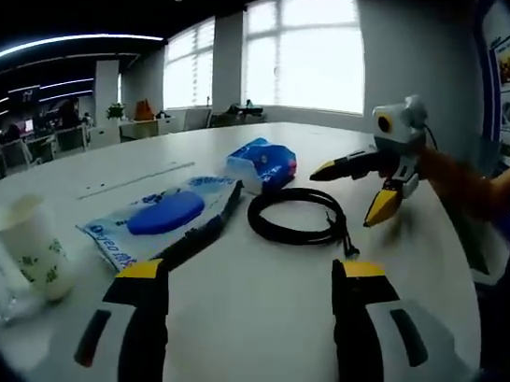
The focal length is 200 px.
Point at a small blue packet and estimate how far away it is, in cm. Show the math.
Location: (262, 164)
Edges: (240, 148), (286, 183)
Span in pixels = sqrt((286 - 240)^2 + (183 - 148)^2) = 58 px
True span: about 10.2 cm
Distance from the camera = focal length * true span / span in pixels = 200 * 10.2 / 58 = 35.2 cm
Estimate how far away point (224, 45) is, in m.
2.797
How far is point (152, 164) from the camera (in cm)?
47.5
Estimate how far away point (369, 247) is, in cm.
18.4
